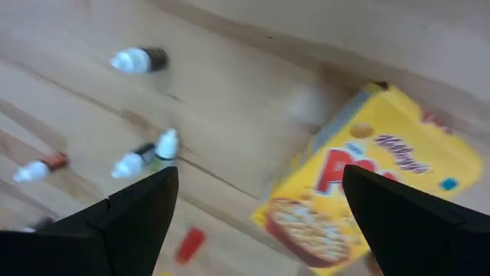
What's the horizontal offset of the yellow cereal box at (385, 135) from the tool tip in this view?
69 mm right
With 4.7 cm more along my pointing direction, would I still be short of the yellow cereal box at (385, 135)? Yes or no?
No
